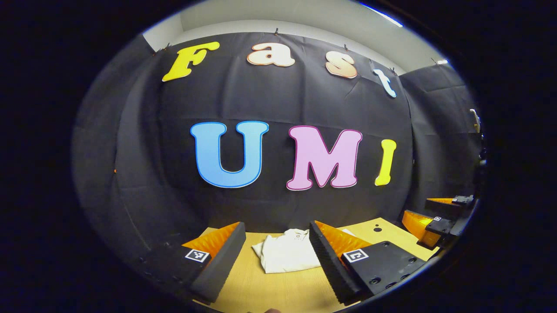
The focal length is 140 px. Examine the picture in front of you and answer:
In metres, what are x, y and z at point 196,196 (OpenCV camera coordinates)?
(-0.401, 0.202, 0.573)

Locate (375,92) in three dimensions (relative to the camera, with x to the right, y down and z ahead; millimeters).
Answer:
(590, -463, 597)

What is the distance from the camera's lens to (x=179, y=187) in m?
0.56

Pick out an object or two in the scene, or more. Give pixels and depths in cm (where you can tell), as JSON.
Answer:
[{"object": "table", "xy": [278, 291]}, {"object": "garment", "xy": [287, 256], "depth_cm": 45.6}]

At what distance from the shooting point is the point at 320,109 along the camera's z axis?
559 millimetres

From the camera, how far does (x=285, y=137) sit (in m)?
0.56

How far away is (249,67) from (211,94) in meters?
0.23

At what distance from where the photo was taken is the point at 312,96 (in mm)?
554

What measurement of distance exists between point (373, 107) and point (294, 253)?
935 mm

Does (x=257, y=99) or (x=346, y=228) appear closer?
(x=257, y=99)

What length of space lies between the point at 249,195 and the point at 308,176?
27.8cm

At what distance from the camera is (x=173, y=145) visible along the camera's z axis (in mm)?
504

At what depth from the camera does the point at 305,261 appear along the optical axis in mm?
407

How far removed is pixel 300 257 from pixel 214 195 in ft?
1.63

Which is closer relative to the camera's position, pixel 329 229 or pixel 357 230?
pixel 329 229

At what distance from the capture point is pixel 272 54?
0.52 meters

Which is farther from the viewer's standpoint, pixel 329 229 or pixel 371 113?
pixel 371 113

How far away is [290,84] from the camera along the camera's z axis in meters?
0.54
